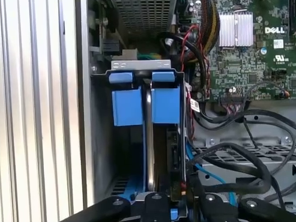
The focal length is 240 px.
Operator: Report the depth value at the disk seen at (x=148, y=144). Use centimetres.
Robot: ~18.6 cm
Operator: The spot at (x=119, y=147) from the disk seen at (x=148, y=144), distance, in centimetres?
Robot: ~11.5 cm
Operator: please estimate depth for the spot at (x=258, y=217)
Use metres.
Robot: ~0.091 m
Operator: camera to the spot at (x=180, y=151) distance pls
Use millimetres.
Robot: ~184 mm
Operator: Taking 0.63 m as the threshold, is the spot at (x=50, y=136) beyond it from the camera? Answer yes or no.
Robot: No
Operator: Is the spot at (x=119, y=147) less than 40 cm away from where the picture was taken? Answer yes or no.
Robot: Yes
